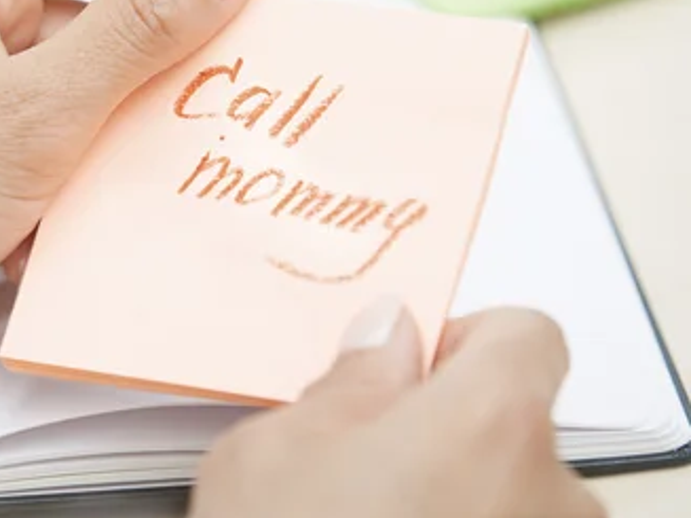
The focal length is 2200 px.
The physical width of the orange sticky note at (271, 201) comes out to 7.2 cm.
In this image, the depth of the orange sticky note at (271, 201) is roughly 41.6 cm.
